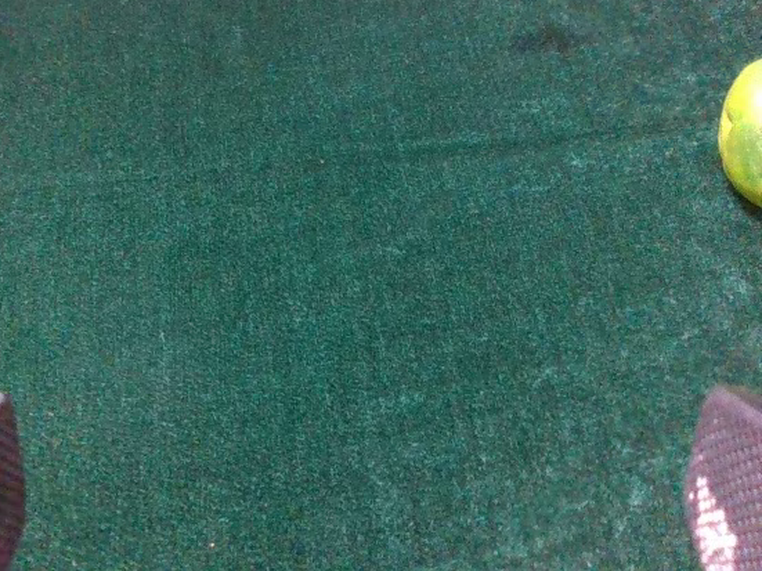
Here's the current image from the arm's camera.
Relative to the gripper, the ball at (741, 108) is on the right.
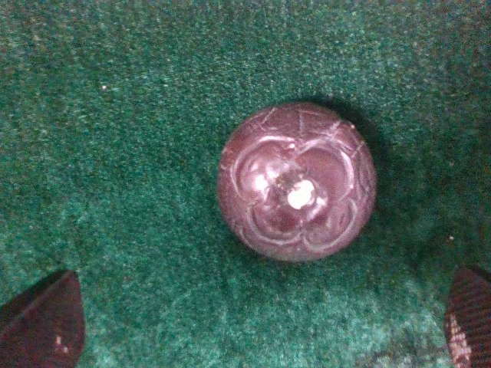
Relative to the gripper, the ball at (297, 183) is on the right.
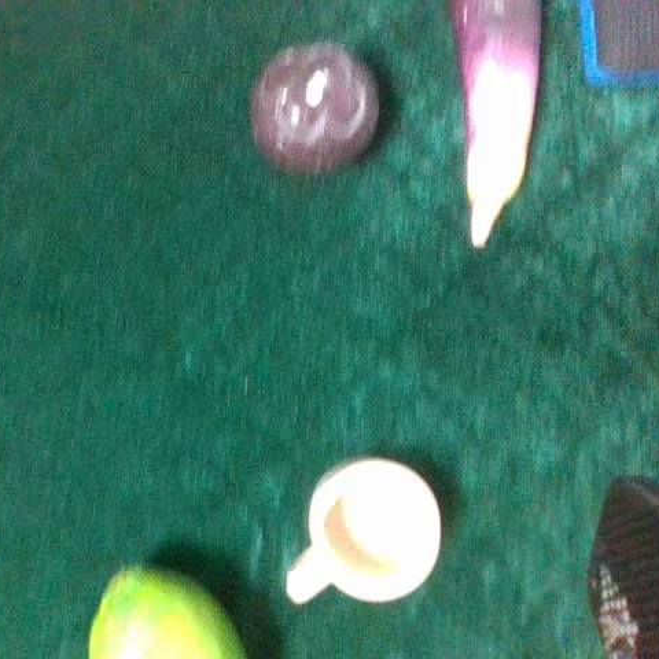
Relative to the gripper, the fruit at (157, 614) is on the left.
